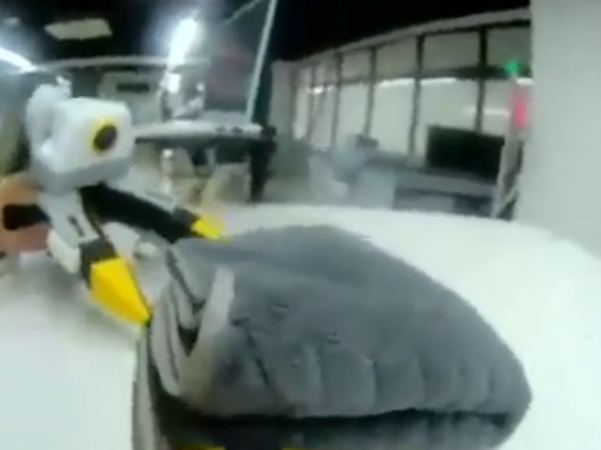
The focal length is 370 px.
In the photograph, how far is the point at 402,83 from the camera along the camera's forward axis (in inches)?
174.62

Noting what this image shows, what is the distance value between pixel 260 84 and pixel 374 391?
52.8cm

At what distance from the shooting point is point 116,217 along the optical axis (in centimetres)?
28.0

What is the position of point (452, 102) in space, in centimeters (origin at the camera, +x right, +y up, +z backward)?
(171.6, 139.6, -375.4)

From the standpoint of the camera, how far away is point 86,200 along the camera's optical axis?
0.26 m

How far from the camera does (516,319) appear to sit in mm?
308

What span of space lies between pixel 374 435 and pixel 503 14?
4103 mm

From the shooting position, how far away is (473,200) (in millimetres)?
2463

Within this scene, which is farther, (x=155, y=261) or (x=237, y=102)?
(x=237, y=102)

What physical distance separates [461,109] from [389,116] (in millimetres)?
1193

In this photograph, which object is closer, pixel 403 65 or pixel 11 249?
pixel 11 249

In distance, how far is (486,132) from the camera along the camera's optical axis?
133.20 inches

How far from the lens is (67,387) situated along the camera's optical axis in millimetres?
150

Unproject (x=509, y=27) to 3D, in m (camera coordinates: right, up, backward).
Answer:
(2.134, 2.032, -2.903)

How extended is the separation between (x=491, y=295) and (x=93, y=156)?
1.298 ft

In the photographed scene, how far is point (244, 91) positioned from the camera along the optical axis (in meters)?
0.56

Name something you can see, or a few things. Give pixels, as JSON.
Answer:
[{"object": "towel", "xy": [358, 328]}]

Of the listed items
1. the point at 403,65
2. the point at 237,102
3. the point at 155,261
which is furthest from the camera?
the point at 403,65
